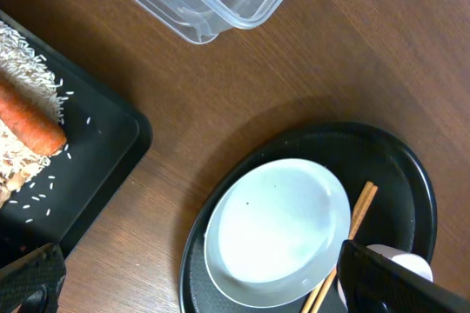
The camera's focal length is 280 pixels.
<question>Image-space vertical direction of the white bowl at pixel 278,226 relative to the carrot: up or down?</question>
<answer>Down.</answer>
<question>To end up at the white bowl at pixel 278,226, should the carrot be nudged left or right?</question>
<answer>Right.</answer>
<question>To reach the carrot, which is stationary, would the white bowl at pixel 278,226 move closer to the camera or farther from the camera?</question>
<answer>Closer.</answer>
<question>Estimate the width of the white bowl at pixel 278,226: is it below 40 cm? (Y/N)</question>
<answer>Y.</answer>
